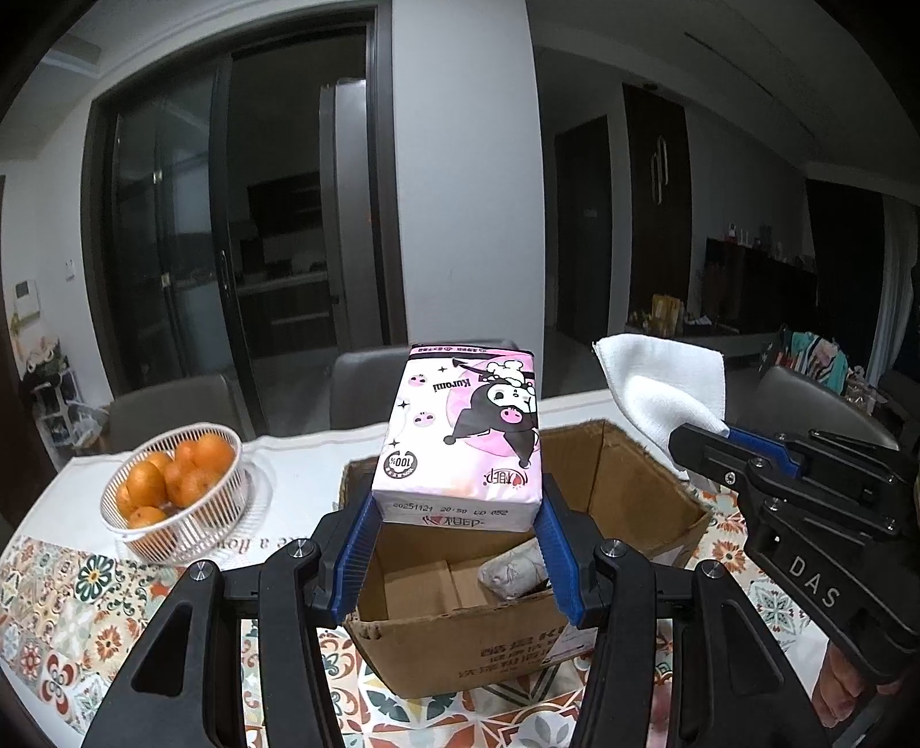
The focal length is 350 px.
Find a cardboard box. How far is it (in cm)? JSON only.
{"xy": [429, 629], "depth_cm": 14.5}
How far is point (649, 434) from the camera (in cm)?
13.9
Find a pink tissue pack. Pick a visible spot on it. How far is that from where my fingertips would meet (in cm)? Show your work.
Where the fingertips would meet: at (454, 483), depth ≈ 13.1 cm
Pink tissue pack: at (458, 461), depth ≈ 10.2 cm
Ahead = object depth - fingertip depth = 10.2 - 13.1 = -2.9 cm
Right of the fingertips ≈ 0.1 cm
Down from the fingertips ≈ -1.4 cm
Straight-line distance = √(ahead² + right² + down²) = √((-2.9)² + 0.1² + (-1.4)²) = 3.2 cm
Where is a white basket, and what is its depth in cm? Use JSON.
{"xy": [183, 536], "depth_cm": 32.2}
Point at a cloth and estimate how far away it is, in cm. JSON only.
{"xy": [662, 385], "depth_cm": 15.0}
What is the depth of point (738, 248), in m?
2.17
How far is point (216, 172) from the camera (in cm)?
100.1
